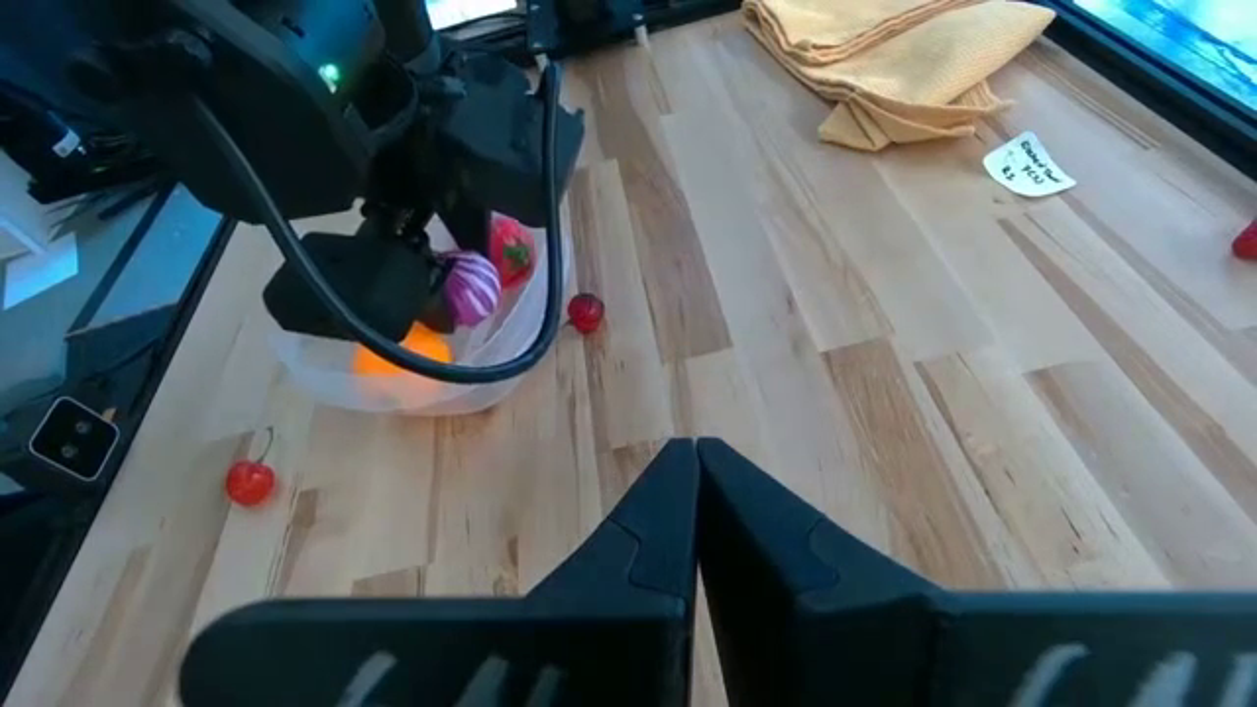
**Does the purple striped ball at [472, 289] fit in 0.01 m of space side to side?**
no

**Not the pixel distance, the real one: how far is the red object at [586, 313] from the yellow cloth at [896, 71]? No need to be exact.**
0.33 m

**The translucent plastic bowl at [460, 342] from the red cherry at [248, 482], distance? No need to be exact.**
0.15 m

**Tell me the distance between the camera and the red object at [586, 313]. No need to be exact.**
0.40 m

